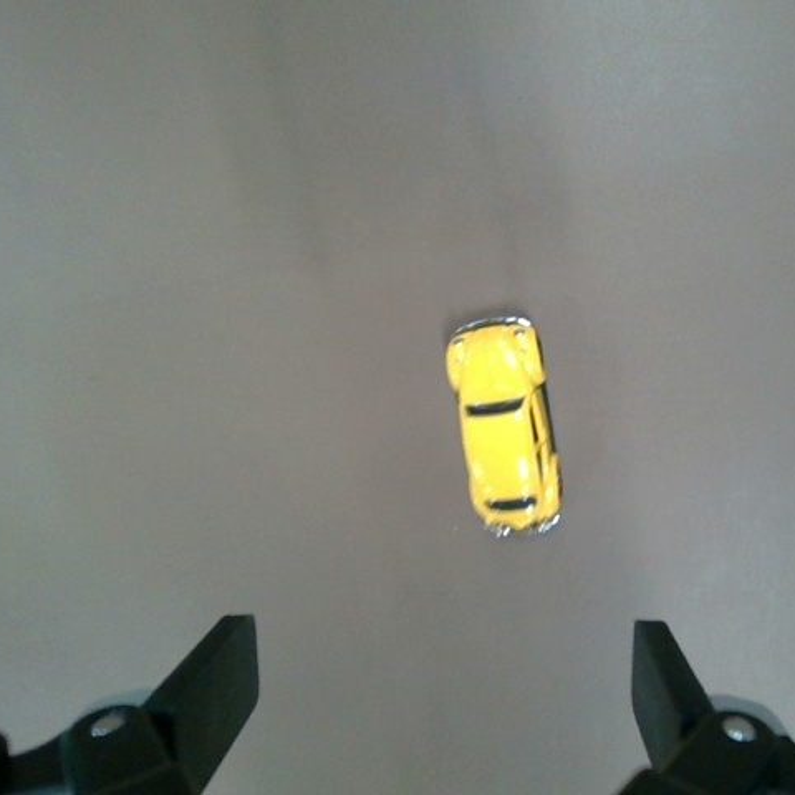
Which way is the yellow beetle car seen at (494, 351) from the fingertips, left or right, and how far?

right by 1.3 cm

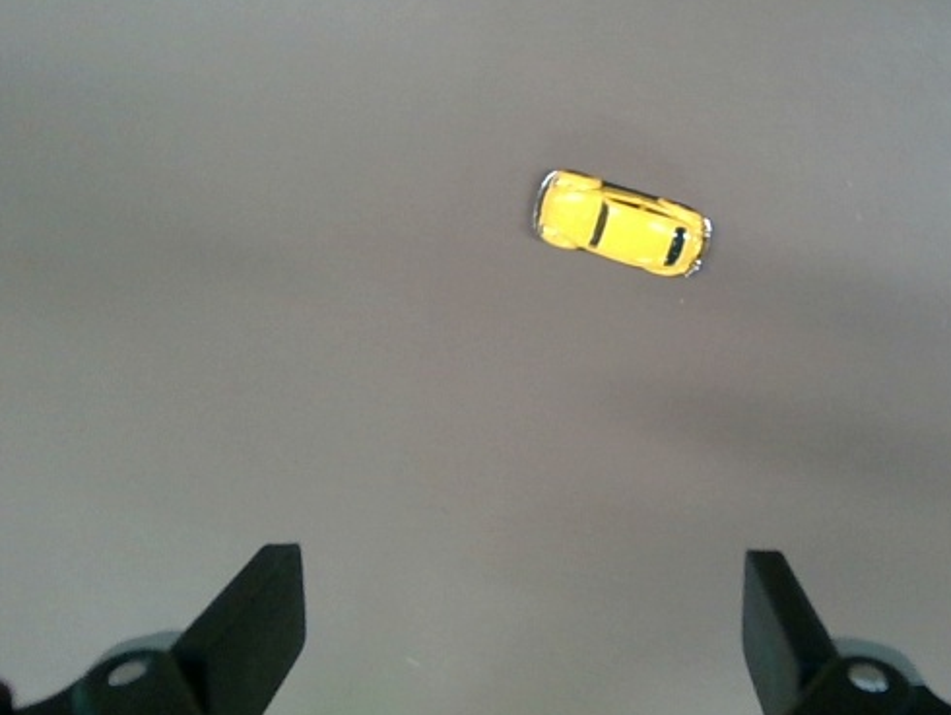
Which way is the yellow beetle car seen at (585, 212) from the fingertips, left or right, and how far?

right by 1.7 cm

